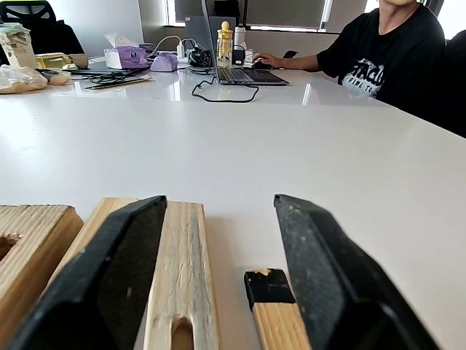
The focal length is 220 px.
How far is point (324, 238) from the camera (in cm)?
6.2
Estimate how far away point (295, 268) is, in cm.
7.6
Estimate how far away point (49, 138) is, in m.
0.294
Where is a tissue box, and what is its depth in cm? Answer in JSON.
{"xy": [120, 57], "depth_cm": 75.1}
